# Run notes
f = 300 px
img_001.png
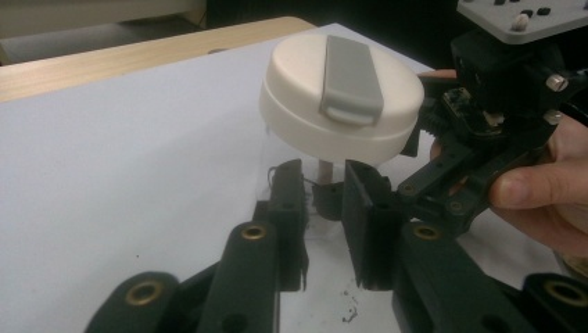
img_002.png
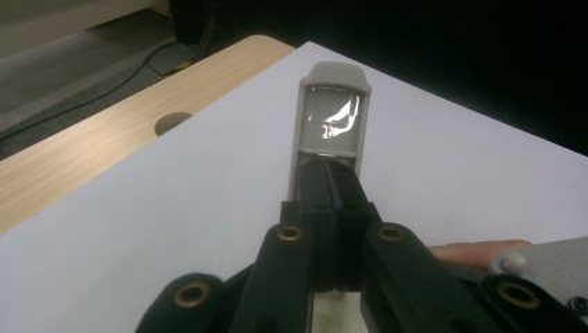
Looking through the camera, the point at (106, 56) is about 60.7 inches away.
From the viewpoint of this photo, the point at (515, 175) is 12.6 inches away.
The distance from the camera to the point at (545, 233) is 10.8 inches.
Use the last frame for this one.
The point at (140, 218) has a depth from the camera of 9.7 inches.
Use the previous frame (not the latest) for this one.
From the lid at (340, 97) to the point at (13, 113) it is 10.9 inches.
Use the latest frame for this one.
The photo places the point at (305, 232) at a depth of 2.9 inches.
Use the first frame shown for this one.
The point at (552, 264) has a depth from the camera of 9.3 inches.
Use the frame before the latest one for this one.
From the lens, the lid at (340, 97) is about 4.8 inches away.
